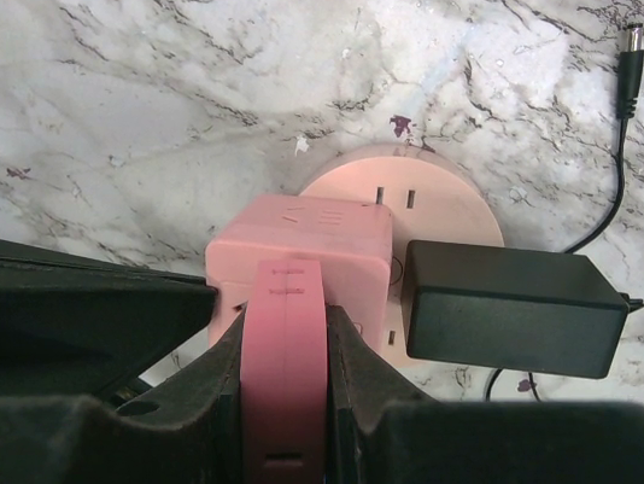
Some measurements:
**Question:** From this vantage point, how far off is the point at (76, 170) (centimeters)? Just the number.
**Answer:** 24.3

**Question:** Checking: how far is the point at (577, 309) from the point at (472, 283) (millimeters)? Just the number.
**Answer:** 34

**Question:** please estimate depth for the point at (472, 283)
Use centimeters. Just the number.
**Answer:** 16.2

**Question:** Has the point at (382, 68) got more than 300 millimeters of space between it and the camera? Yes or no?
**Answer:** no

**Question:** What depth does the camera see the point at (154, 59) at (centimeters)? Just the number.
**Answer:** 21.8

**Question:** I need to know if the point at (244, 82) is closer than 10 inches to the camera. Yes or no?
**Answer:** yes

